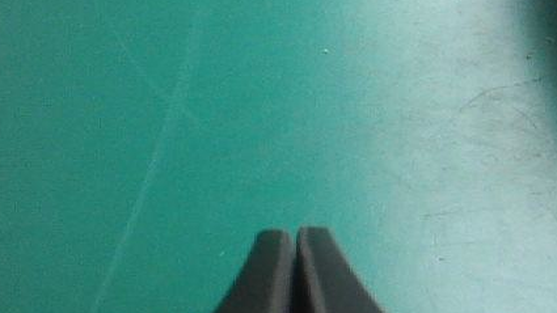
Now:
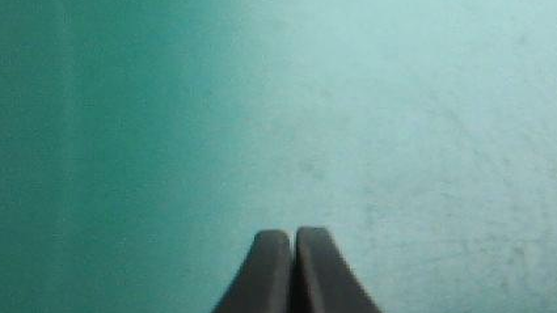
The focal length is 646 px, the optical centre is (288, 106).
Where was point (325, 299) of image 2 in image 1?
on the gripper
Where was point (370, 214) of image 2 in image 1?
out of view
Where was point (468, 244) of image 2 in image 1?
out of view
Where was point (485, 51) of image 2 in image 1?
out of view
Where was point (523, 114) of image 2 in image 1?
out of view
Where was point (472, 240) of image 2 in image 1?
out of view
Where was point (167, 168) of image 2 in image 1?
out of view
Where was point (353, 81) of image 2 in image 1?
out of view
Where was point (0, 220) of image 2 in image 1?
out of view
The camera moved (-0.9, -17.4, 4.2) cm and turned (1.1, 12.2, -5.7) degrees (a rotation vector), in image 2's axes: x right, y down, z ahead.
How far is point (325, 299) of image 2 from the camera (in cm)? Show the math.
In image 1: it moves with the camera, so can't triangulate
Estimated depth ≈ 9.0 cm
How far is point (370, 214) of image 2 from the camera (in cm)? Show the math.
In image 1: out of view, so can't triangulate
Estimated depth ≈ 34.3 cm
